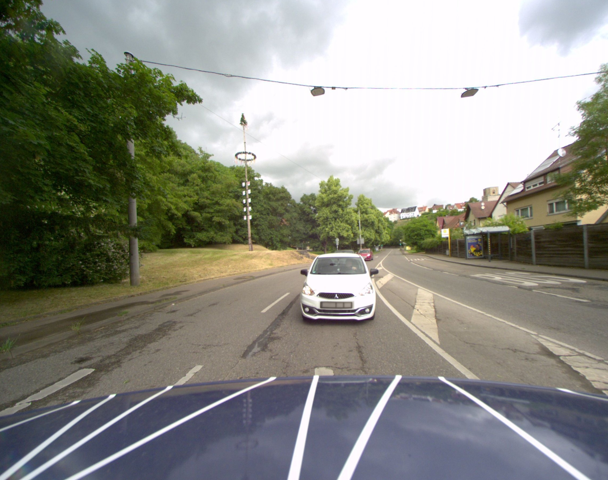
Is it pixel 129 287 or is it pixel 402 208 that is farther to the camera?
pixel 402 208

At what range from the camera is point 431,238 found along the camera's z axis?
46.5m

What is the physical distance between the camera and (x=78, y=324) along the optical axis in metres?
6.12

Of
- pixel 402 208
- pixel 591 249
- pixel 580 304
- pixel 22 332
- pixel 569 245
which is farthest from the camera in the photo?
pixel 402 208

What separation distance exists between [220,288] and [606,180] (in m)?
18.7

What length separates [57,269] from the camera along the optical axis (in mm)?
7729

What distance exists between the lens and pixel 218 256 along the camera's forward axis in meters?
25.7

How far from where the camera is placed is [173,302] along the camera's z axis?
8023mm

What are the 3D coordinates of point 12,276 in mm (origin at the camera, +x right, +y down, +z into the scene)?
(-7212, 910, 6401)

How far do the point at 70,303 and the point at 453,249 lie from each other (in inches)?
1265

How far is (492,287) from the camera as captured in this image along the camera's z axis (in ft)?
30.6

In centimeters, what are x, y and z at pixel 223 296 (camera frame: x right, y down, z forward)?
(-313, 222, 963)

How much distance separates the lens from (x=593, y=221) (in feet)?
66.7

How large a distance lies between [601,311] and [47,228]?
47.4ft

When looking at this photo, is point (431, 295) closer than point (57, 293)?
Yes

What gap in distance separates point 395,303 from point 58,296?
11608mm

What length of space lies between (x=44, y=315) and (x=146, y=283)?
506 cm

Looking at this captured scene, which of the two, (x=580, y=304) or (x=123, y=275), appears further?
(x=123, y=275)

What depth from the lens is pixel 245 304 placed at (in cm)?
791

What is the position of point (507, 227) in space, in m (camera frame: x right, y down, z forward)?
(16.17, -1.00, 18.58)

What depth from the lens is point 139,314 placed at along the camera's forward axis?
685 centimetres

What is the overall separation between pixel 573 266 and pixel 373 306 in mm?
13557

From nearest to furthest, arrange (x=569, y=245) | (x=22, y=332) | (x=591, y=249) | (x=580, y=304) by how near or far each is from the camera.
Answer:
(x=22, y=332), (x=580, y=304), (x=591, y=249), (x=569, y=245)
